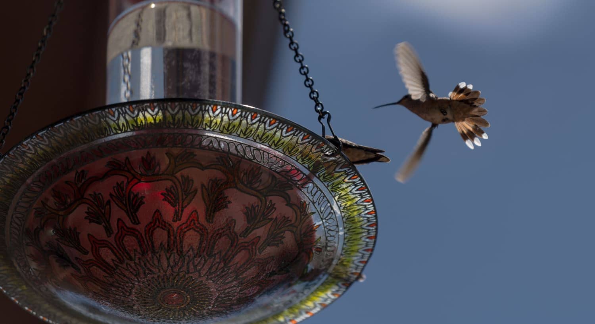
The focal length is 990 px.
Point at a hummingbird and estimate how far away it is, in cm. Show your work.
Pixel: (436, 107)
Edges: (397, 44), (471, 148)
Size in the image = √((471 - 397)² + (148 - 44)²) = 128 px
Actual size ≈ 7.5 cm
Depth = focal length × actual size / size in the image = 990 × 7.5 / 128 = 58.0 cm
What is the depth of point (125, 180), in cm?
46.8
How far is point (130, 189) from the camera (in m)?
0.468
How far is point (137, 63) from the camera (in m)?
0.552
